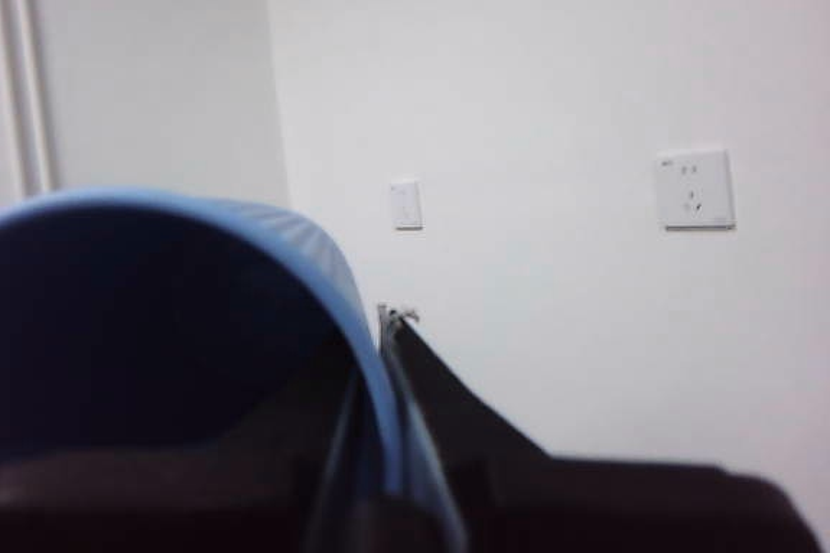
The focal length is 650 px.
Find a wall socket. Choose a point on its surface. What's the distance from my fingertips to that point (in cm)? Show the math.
Where the fingertips would meet: pixel (379, 330), depth ~ 13.4 cm
Wall socket: pixel (693, 181), depth ~ 76.0 cm
Ahead = object depth - fingertip depth = 76.0 - 13.4 = 62.6 cm
Right of the fingertips ~ 36.5 cm
Down from the fingertips ~ -5.3 cm
Distance = sqrt(ahead**2 + right**2 + down**2) = sqrt(62.6**2 + 36.5**2 + (-5.3)**2) = 72.7 cm
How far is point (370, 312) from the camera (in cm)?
124.3
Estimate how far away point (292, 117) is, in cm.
134.1
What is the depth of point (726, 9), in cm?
71.5
